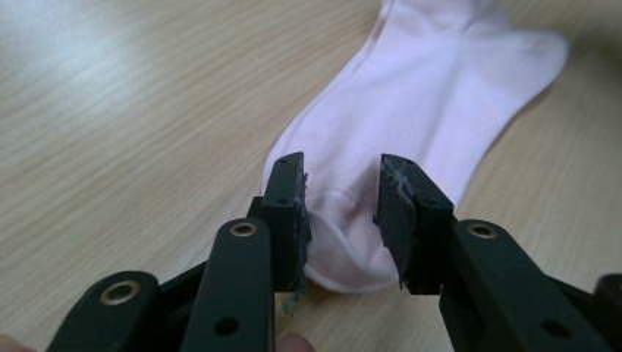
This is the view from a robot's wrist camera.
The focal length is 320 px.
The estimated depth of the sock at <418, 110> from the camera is 5.2 inches.
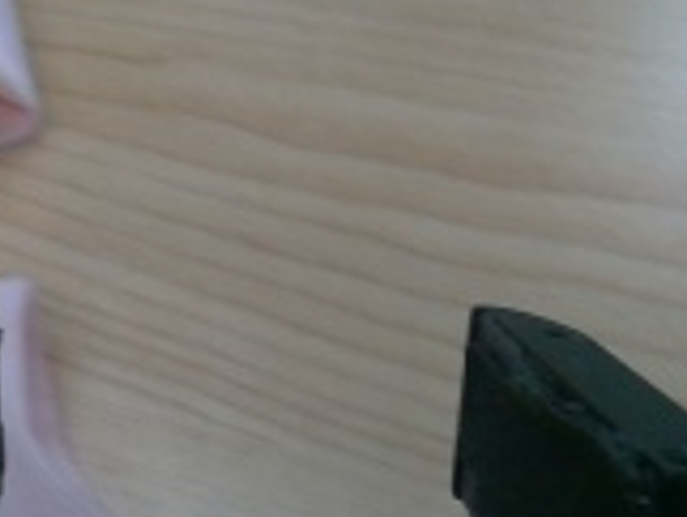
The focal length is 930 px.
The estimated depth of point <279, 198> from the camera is 7.4 inches.
